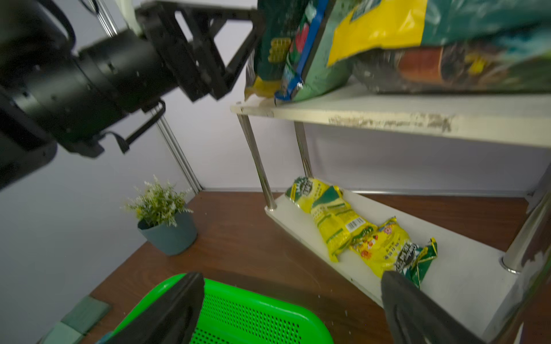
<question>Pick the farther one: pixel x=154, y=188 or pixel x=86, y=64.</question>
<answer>pixel x=154, y=188</answer>
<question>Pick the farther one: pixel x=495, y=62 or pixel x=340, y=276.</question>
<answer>pixel x=340, y=276</answer>
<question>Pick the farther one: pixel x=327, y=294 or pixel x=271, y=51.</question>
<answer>pixel x=327, y=294</answer>
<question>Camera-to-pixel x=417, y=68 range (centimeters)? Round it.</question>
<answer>15 cm</answer>
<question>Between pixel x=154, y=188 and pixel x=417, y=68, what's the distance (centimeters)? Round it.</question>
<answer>64 cm</answer>
